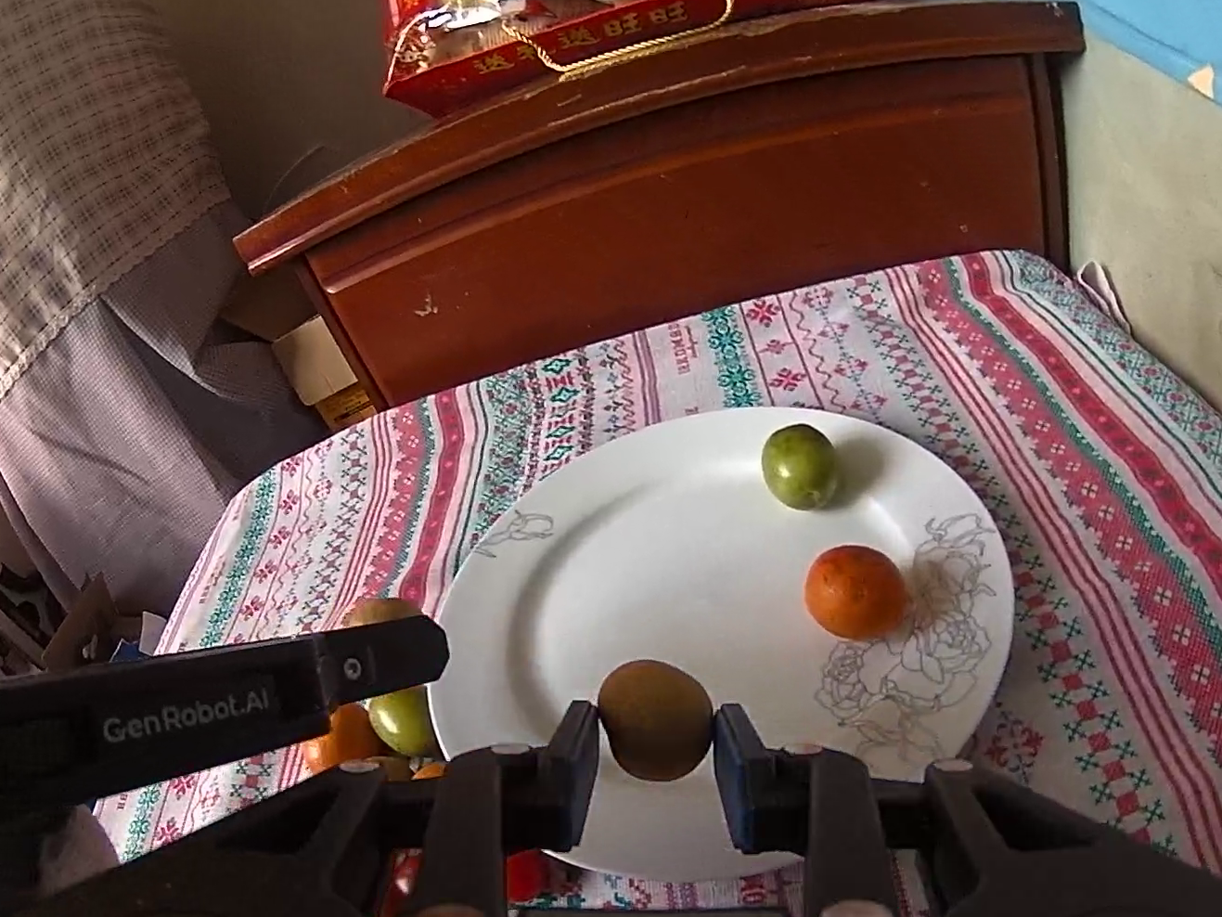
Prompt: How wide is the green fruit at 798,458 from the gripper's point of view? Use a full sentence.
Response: The real-world width of the green fruit at 798,458 is close to 28 millimeters.

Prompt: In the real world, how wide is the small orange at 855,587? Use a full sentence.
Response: The small orange at 855,587 has a width of 31 millimeters.

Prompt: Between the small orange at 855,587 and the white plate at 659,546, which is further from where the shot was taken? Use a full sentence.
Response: Of the white plate at 659,546 and the small orange at 855,587, the one with the larger depth is the white plate.

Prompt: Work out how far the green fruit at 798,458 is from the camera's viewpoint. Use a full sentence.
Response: In this image, the depth of the green fruit at 798,458 is roughly 251 millimeters.

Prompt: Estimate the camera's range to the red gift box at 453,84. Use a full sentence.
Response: Seen from the camera, the red gift box at 453,84 lies at a depth of 461 millimeters.

